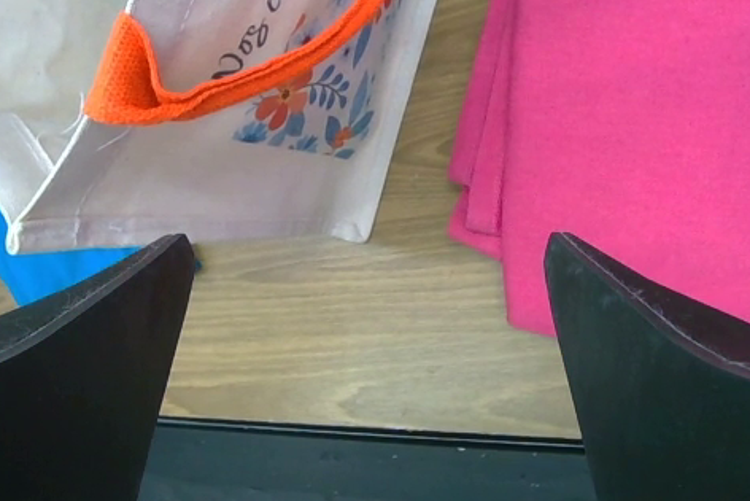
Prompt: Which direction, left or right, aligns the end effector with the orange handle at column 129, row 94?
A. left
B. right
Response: A. left

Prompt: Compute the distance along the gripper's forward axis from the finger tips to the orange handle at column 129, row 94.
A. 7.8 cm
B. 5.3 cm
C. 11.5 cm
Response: A. 7.8 cm

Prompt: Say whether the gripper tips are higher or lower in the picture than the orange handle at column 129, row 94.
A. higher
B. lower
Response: B. lower

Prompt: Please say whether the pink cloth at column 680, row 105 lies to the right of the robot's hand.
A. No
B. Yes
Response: B. Yes

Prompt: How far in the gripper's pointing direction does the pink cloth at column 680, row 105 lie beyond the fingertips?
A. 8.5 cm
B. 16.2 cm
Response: B. 16.2 cm

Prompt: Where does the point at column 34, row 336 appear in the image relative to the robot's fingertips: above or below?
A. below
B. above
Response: A. below

